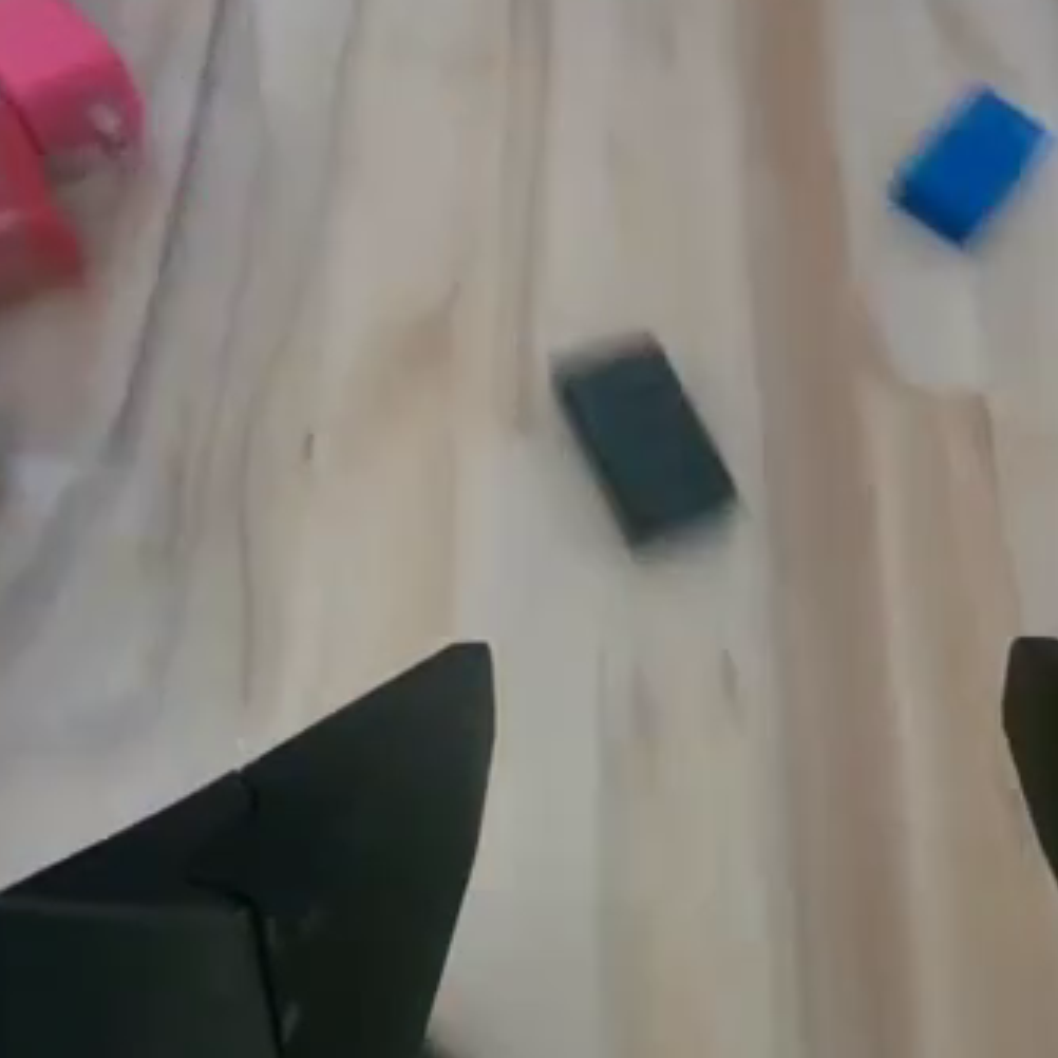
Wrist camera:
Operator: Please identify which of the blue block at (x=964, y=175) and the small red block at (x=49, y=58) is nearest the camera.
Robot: The small red block
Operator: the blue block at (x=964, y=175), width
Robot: 35 mm
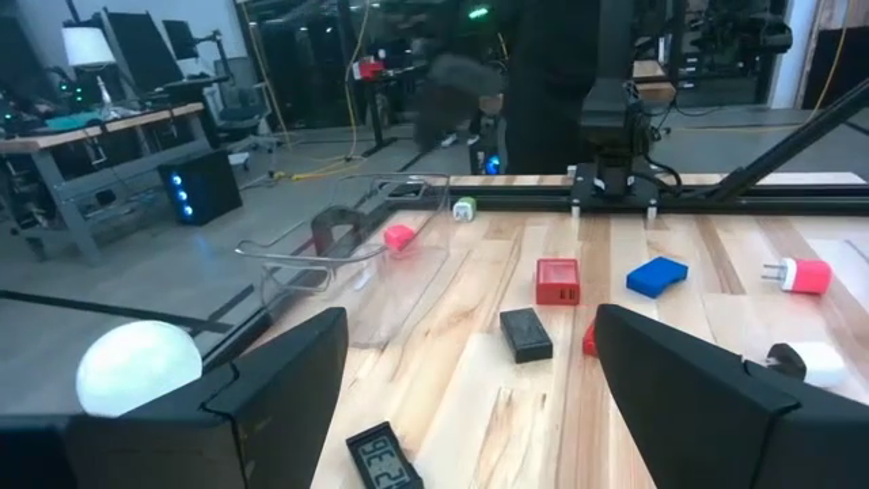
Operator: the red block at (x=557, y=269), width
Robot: 43 mm
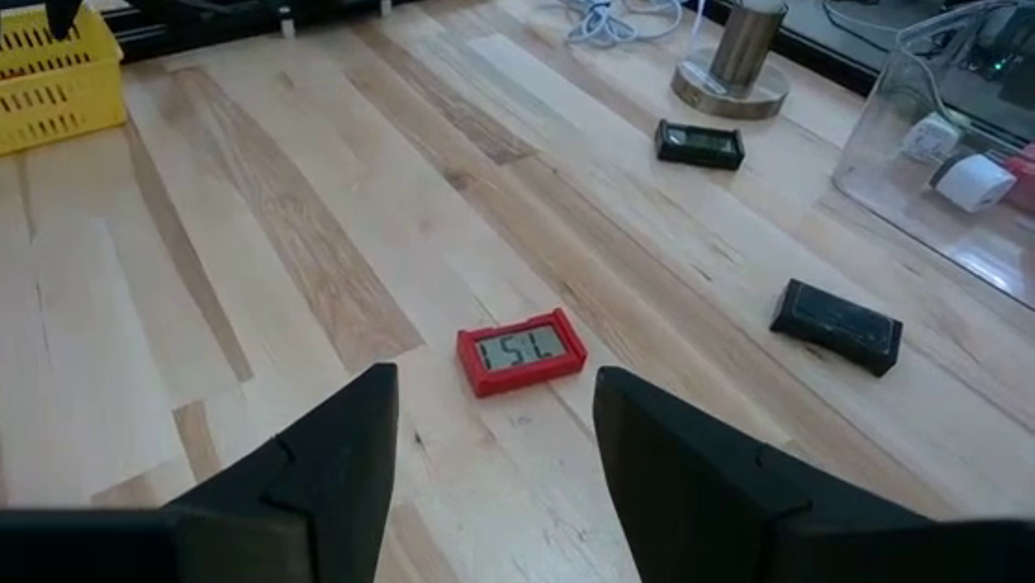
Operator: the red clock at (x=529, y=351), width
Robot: 34 mm
